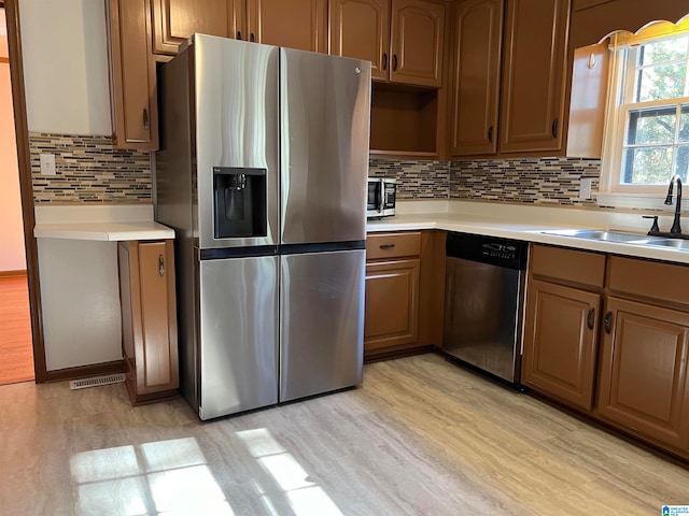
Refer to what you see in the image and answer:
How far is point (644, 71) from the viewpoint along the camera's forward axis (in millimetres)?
2787

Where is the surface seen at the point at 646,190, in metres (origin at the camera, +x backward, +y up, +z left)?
(-2.76, 0.36, -1.61)

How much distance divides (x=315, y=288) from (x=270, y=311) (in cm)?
26

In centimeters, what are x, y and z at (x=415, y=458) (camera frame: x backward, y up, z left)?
(-212, -82, -29)

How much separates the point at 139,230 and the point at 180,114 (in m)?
0.56

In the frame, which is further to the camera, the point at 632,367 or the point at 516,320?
the point at 516,320

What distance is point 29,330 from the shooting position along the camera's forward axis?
12.0 ft

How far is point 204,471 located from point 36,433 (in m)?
0.85

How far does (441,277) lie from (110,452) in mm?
1997

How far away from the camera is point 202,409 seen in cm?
236

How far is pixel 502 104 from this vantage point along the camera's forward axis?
3.12 m

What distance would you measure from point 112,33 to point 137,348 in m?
1.50

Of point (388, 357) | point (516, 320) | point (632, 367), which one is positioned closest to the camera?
point (632, 367)

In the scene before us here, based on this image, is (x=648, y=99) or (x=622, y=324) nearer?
(x=622, y=324)

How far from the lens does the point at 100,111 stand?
2.78m

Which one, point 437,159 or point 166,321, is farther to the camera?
point 437,159

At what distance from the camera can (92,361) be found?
293cm

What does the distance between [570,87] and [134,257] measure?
237 centimetres

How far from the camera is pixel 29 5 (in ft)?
8.46

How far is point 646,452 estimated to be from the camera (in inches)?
86.2

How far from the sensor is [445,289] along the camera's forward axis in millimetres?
3158

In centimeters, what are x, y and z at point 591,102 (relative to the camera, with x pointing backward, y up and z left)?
(-282, 85, -135)

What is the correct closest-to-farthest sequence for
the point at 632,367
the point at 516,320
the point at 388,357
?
the point at 632,367 < the point at 516,320 < the point at 388,357
